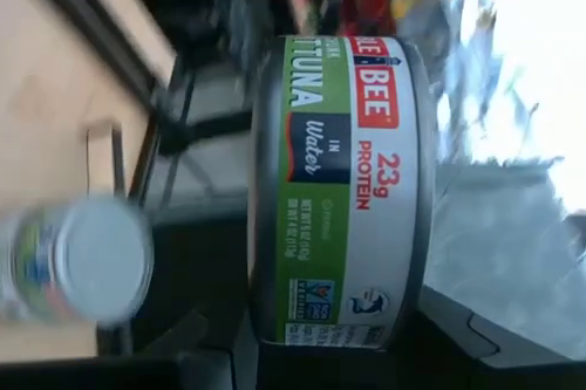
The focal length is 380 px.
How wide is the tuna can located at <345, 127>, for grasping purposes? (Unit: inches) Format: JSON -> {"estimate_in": 1.4}
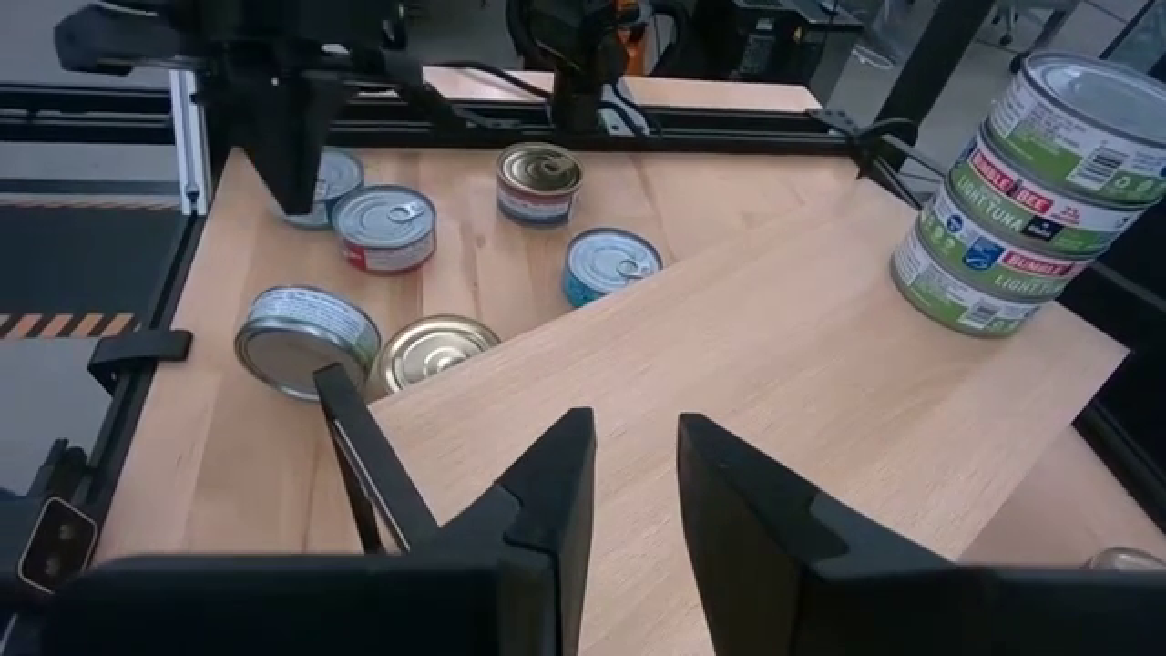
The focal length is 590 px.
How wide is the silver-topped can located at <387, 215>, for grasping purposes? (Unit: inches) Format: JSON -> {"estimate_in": 3.1}
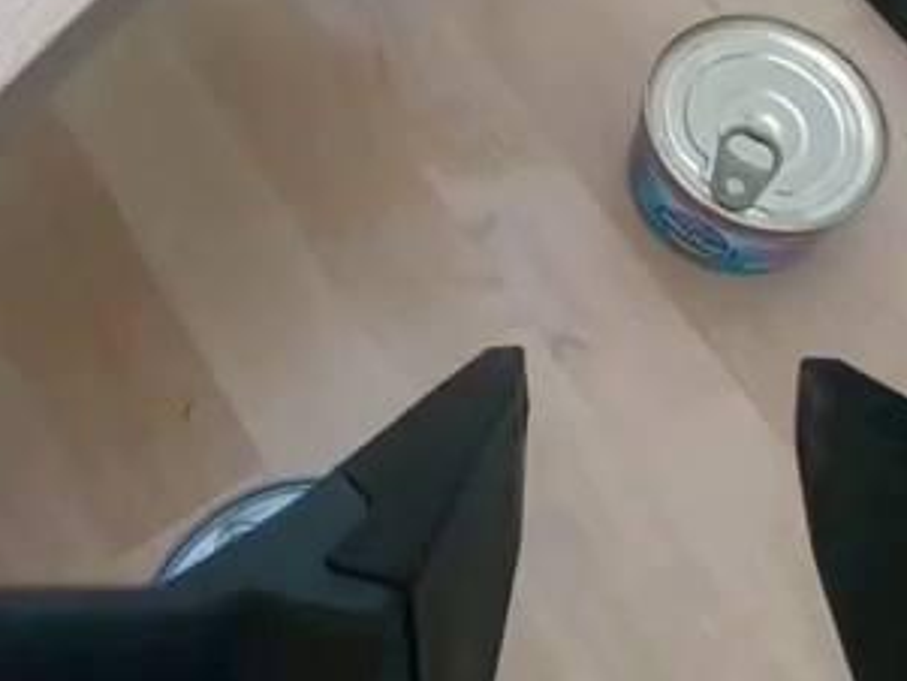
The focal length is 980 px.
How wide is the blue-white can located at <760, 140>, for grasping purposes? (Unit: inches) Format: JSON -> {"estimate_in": 3.2}
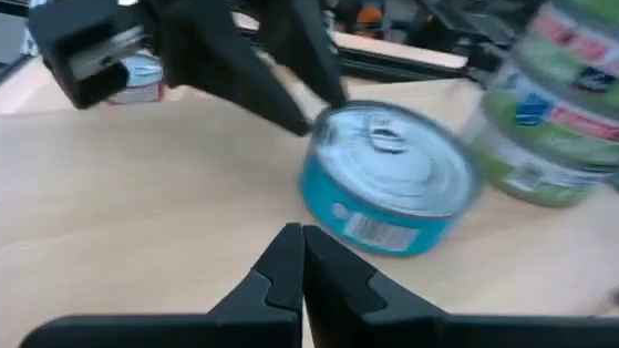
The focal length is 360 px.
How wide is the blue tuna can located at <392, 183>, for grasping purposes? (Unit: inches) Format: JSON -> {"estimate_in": 2.8}
